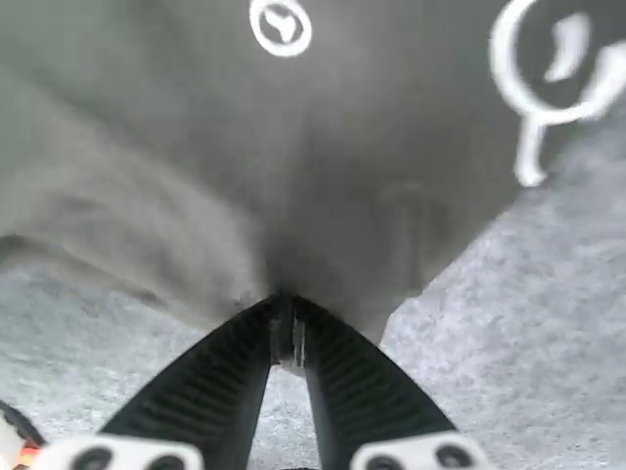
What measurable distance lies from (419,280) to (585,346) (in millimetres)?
86

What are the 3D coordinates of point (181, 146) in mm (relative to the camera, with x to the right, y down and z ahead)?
(-37, -24, 117)

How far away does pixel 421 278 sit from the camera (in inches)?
5.78

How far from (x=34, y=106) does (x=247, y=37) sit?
58 mm

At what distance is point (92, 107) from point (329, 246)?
7.4cm

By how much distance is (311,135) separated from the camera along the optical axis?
0.372 ft

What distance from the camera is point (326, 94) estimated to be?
10.6cm

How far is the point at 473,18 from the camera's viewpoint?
95 millimetres

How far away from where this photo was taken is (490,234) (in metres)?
0.143

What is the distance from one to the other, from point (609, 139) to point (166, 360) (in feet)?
0.582

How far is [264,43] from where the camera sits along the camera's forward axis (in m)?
0.099

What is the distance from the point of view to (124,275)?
5.70 inches

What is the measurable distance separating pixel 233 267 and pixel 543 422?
0.177 m

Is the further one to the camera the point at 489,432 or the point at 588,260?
the point at 489,432

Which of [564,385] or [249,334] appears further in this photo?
[564,385]

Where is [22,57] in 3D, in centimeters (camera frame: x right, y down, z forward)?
(-7.0, -4.1, 10.2)

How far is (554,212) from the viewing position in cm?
13.8

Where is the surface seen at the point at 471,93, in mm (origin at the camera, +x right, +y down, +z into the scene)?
(36, -34, 106)

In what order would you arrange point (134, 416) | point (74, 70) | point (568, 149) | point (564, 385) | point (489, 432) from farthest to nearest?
point (489, 432) → point (564, 385) → point (568, 149) → point (74, 70) → point (134, 416)

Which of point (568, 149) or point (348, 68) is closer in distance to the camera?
point (348, 68)

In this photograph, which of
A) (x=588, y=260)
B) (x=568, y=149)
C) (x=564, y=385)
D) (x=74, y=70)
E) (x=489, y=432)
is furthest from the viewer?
(x=489, y=432)

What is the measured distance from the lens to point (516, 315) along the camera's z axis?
168 mm

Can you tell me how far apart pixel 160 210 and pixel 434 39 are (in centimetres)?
8.8
